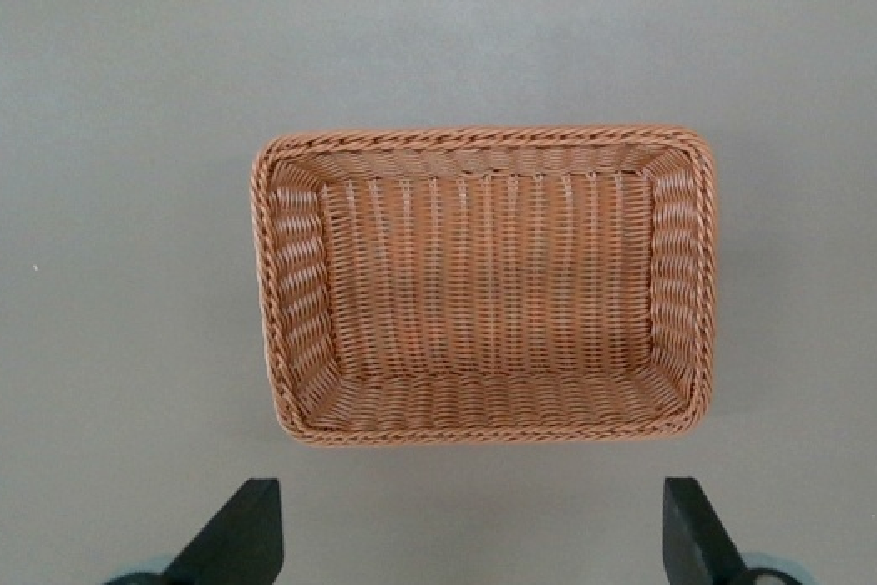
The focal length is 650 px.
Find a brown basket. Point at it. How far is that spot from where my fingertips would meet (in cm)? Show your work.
Where the fingertips would meet: pixel (474, 492), depth ≈ 16.4 cm
Brown basket: pixel (476, 141), depth ≈ 46.9 cm
Forward = object depth − fingertip depth = 46.9 − 16.4 = 30.5 cm
Right of the fingertips ≈ -1.7 cm
Down from the fingertips ≈ -13.9 cm
Straight-line distance = √(forward² + right² + down²) = √(30.5² + (-1.7)² + (-13.9)²) = 33.6 cm
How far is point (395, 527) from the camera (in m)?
0.574
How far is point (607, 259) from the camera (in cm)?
54.3
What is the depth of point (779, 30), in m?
0.516
